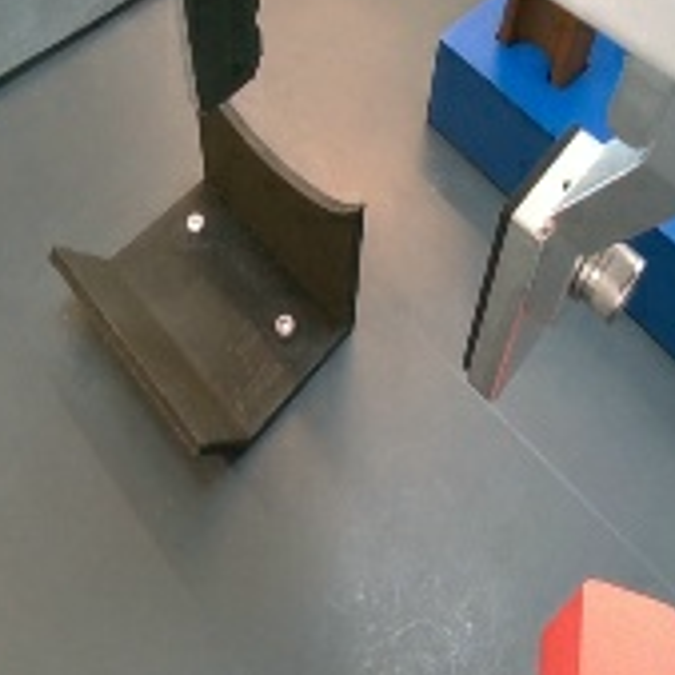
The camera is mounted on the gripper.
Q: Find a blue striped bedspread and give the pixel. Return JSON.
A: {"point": null}
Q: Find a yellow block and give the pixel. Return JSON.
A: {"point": null}
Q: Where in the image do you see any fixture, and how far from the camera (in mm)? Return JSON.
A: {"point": [209, 305], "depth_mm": 340}
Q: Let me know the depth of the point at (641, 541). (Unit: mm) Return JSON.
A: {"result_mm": 302}
